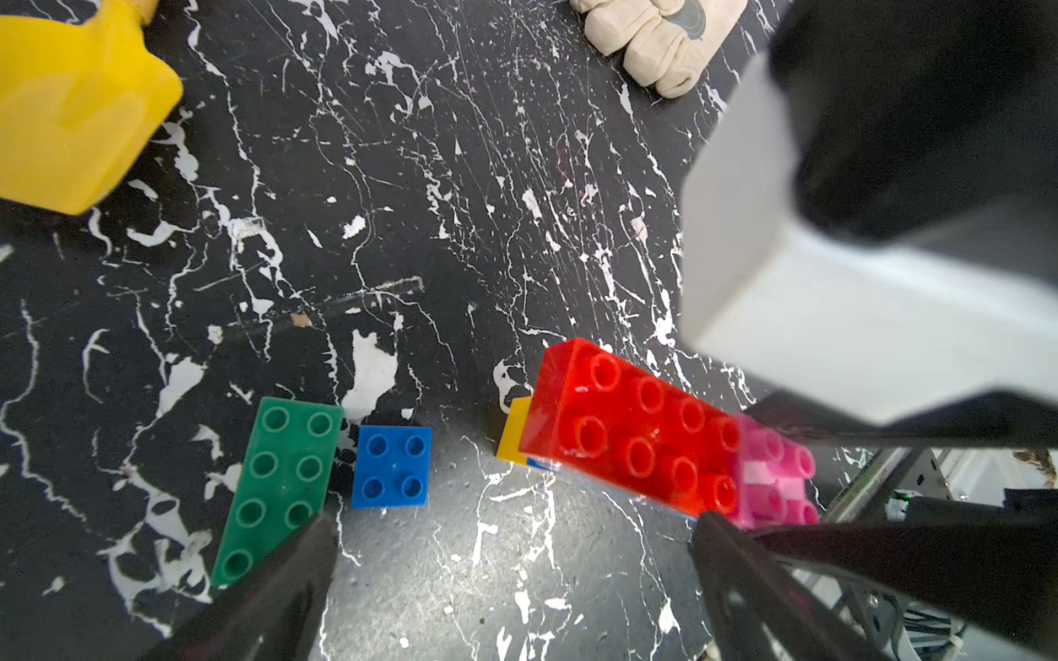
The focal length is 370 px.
> A tray lid slides in from the camera's right side. Which is hidden last: the shovel or the blue brick at 391,478?
the shovel
> Working up from the photo's lower edge, would the shovel be met sooner than the green brick at 281,492?
no
> Does the shovel fall inside the left half of the frame?
yes
